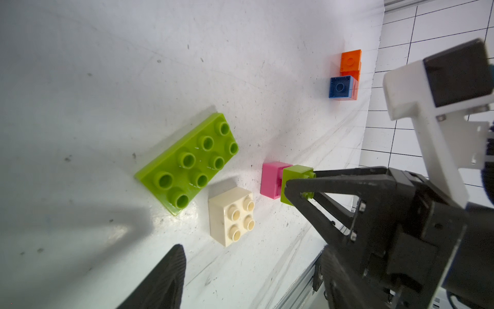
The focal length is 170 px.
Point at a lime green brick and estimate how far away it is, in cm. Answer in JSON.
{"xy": [181, 172], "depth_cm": 10.3}
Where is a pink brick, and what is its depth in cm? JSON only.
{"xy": [271, 177], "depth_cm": 17.9}
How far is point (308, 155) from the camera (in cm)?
27.8
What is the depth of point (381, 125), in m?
0.64
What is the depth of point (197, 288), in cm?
14.0
